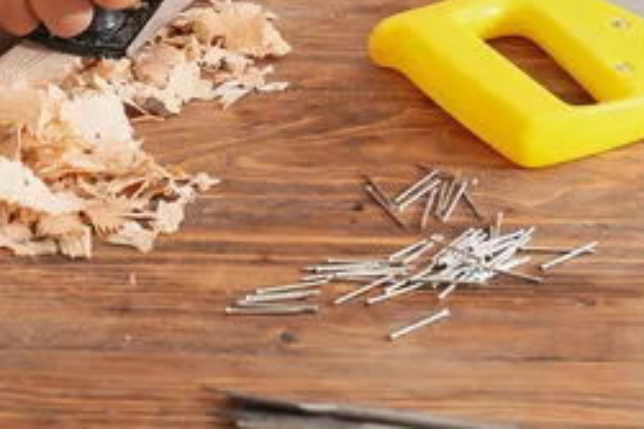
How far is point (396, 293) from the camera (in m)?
1.422
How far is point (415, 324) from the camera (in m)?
1.403
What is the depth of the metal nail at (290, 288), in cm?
142.3
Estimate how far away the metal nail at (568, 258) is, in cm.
144.6
